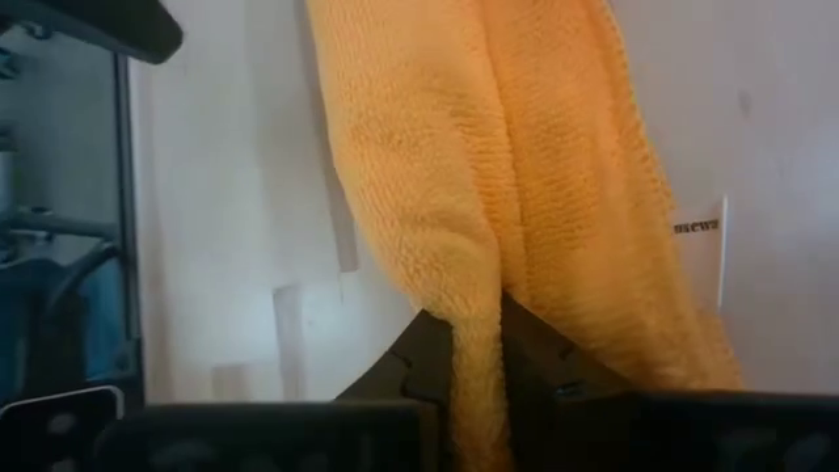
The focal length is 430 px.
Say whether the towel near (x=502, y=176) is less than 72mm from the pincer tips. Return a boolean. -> true
